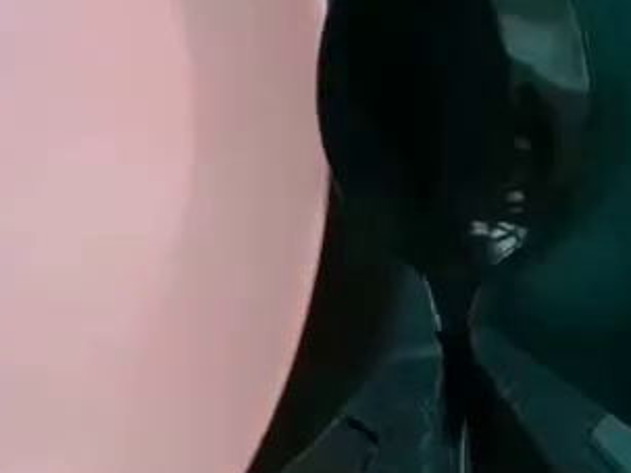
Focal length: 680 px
Q: Camera-to-point (348,11) range?
A: 101 mm
Q: Depth reading at point (40,146)?
A: 172 mm
Q: Find the distance between point (540,169) and the camera.
A: 96 mm
